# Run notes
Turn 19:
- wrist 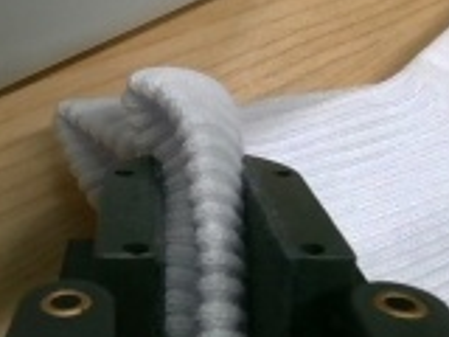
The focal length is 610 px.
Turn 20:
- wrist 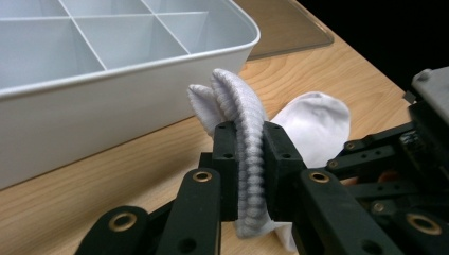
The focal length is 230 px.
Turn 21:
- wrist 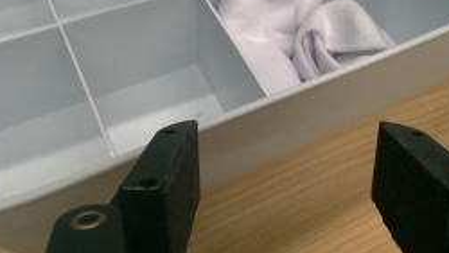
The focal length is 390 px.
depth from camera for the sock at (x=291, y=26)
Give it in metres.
0.28 m.

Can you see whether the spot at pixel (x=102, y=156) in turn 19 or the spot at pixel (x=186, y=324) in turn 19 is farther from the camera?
The spot at pixel (x=102, y=156) in turn 19.

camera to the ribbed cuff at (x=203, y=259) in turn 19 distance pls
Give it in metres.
0.09 m.

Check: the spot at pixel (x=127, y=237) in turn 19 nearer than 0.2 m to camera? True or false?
True.

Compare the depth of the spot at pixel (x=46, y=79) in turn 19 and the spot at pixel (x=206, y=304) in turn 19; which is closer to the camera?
The spot at pixel (x=206, y=304) in turn 19.

